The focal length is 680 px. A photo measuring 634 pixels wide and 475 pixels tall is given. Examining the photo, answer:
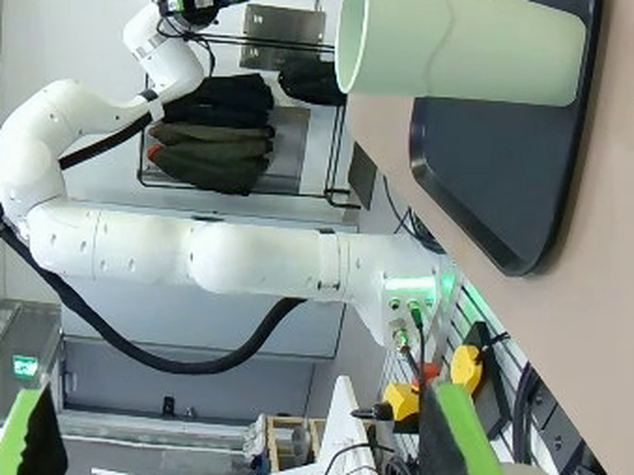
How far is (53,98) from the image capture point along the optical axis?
3.507 feet

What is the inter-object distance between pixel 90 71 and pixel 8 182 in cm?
361.7

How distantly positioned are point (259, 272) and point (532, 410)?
1.411 feet

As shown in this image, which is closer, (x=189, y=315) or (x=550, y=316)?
(x=550, y=316)

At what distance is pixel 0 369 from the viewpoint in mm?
4412

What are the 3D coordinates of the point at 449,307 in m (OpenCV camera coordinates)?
(0.197, 0.103, 0.986)

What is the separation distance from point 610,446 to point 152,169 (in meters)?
4.220

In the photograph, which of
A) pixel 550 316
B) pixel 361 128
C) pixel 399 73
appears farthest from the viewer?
pixel 361 128

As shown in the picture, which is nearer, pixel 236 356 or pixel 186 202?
pixel 236 356

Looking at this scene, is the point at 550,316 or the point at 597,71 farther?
the point at 550,316

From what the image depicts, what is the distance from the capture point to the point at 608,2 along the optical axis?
1.299 ft

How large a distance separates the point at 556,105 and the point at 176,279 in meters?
0.679

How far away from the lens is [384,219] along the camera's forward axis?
378.8 cm

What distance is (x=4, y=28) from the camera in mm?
4176

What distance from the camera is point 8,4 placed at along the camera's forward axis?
13.540 feet

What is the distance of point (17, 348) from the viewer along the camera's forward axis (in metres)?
4.672

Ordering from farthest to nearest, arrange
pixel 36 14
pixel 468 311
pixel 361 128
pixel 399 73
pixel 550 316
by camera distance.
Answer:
pixel 36 14 → pixel 361 128 → pixel 468 311 → pixel 550 316 → pixel 399 73

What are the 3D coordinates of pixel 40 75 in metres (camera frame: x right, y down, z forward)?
(-1.881, -1.114, 4.285)

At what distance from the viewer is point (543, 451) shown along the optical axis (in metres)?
0.697

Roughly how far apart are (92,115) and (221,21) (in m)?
3.331

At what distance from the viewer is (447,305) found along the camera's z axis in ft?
3.246

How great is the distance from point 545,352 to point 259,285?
570 mm

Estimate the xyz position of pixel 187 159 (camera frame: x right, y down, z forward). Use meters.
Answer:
(-0.776, -0.470, 4.031)
